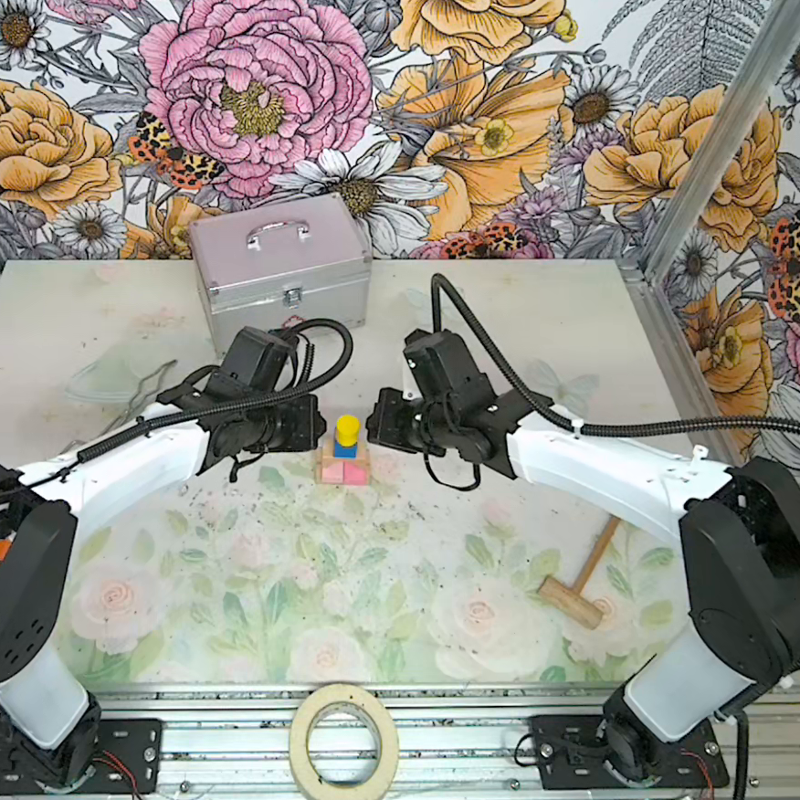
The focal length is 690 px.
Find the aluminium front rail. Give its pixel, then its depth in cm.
(240, 782), 74.4 cm
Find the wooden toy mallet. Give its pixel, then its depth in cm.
(569, 601), 84.0 cm
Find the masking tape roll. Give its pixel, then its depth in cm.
(307, 773), 71.6 cm
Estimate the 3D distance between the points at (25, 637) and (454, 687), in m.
0.547
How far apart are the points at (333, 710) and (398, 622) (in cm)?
13.3
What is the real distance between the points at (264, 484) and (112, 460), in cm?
44.5
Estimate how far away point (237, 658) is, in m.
0.821
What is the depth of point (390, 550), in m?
0.907
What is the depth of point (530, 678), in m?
0.812
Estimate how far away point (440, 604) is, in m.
0.863
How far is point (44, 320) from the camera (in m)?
1.138
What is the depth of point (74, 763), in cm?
66.1
